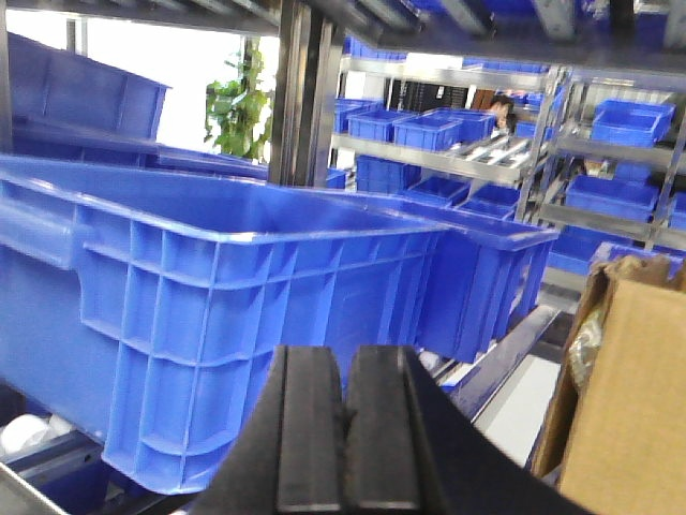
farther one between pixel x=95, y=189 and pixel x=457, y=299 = pixel x=457, y=299
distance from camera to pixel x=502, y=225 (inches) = 39.2
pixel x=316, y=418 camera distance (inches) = 3.5
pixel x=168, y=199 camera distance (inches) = 25.3
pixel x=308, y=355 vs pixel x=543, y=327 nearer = pixel x=308, y=355
